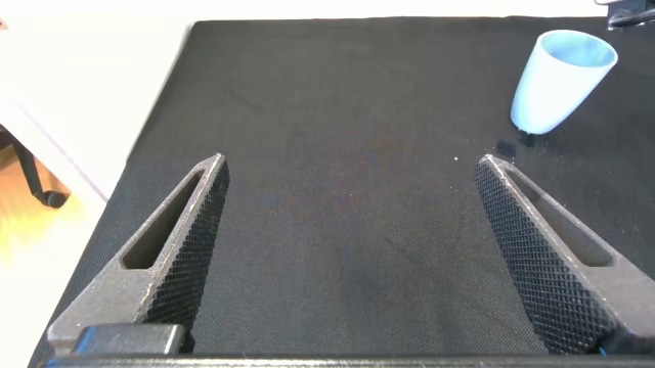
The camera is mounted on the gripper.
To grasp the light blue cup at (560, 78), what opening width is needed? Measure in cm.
7.5 centimeters
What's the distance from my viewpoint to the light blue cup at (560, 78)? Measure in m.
0.342 meters
